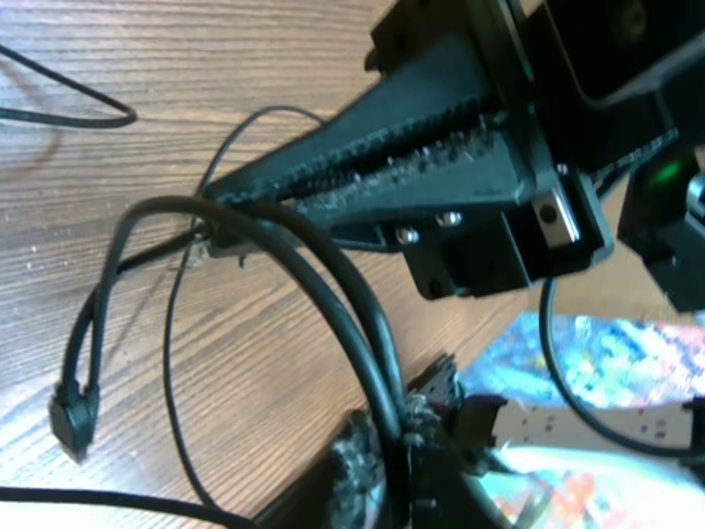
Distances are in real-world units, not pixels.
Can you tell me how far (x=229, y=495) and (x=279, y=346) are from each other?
5.45 inches

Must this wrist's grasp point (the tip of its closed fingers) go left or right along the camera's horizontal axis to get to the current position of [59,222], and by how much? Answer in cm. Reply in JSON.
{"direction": "left", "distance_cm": 19.5}

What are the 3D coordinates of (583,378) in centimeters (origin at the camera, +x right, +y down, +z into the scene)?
(52.6, 25.9, 103.8)

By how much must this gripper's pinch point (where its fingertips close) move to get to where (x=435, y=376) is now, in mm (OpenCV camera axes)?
(112, 127, 582)

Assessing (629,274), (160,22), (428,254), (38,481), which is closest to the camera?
(428,254)

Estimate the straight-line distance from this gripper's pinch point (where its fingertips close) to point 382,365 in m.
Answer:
0.016

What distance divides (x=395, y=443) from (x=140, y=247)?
1.073ft

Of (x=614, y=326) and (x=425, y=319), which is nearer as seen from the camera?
(x=425, y=319)

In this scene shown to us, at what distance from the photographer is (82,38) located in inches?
12.96

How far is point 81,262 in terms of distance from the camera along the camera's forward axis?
1.095 feet

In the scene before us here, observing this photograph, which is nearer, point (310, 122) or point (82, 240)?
point (82, 240)

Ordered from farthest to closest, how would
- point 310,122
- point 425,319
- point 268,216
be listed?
point 425,319 > point 310,122 > point 268,216

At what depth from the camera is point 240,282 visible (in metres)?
0.434

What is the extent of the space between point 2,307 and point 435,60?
301 mm

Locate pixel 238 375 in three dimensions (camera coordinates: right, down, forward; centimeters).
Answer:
(-10.0, 9.9, 43.6)

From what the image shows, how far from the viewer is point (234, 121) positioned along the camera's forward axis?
0.424 m

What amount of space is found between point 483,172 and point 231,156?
338 mm

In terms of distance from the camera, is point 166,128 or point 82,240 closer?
point 82,240

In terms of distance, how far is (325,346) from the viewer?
526 mm

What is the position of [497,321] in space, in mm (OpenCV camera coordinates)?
(282, 110, 906)

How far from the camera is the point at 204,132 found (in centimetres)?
40.1

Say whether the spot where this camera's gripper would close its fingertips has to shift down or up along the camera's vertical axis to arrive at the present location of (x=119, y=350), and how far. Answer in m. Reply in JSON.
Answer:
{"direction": "down", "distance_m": 0.028}

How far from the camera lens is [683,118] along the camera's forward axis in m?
0.103

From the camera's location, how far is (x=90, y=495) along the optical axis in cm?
34.3

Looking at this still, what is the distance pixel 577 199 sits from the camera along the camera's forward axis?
0.137 meters

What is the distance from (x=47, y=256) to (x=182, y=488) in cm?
21.0

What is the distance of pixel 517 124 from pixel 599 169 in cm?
2.7
